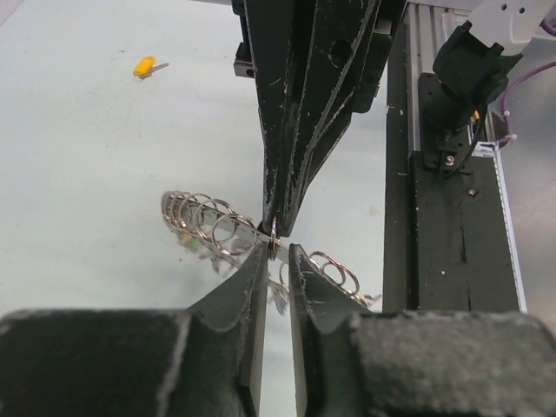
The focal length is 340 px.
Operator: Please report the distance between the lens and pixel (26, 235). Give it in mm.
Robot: 427 mm.
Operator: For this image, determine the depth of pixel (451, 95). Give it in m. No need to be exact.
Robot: 0.47 m.
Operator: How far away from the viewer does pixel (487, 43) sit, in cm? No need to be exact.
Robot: 39 cm.
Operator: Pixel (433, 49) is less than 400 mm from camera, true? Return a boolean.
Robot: False
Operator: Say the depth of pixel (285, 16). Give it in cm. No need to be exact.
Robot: 12 cm.
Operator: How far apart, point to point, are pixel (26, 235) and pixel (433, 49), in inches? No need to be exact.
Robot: 28 in.
